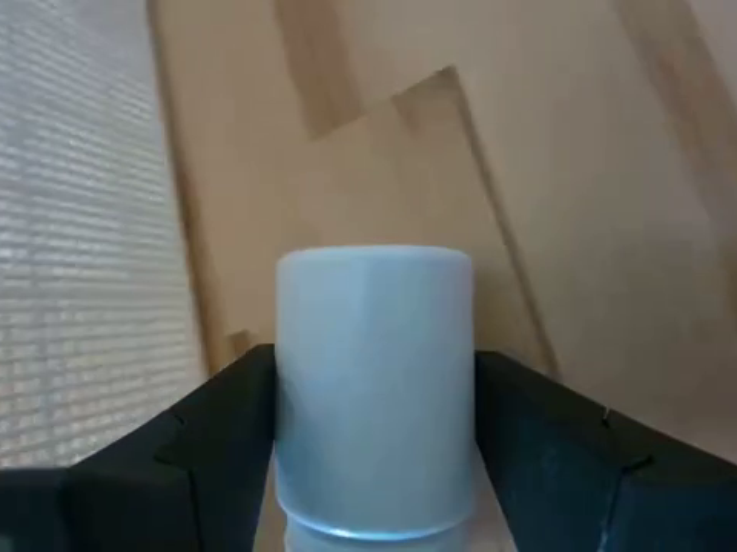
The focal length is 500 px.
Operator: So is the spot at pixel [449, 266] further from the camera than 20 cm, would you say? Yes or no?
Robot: no
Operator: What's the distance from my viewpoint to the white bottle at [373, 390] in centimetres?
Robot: 8.5 cm
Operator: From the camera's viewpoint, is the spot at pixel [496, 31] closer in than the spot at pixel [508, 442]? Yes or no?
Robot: no
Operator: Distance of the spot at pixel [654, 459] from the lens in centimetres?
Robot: 6.3 cm
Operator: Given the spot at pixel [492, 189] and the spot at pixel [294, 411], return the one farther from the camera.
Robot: the spot at pixel [492, 189]
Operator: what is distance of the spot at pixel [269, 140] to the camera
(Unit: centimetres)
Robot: 13.8 cm
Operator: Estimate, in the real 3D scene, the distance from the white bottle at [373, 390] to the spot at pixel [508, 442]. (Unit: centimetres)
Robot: 2.6 cm
